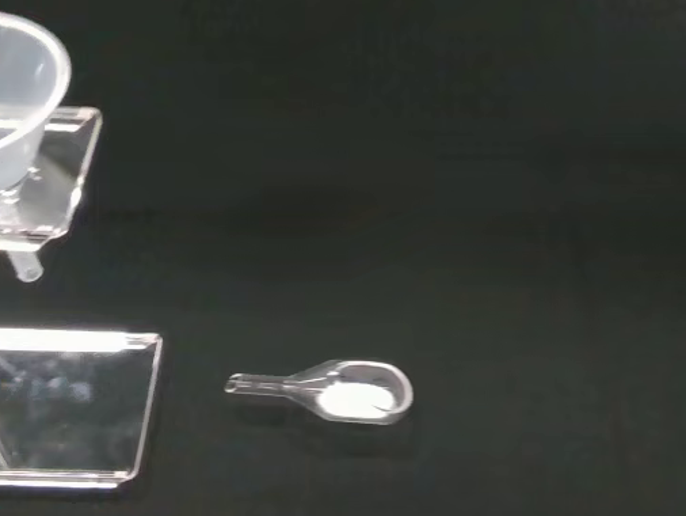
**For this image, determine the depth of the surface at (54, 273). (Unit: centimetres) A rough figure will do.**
Roughly 54 centimetres

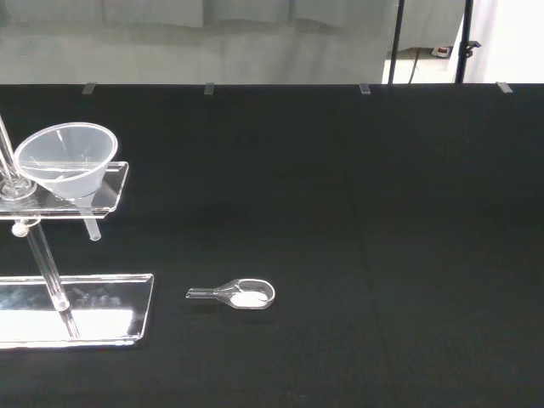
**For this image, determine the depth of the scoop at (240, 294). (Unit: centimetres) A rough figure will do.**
Roughly 63 centimetres

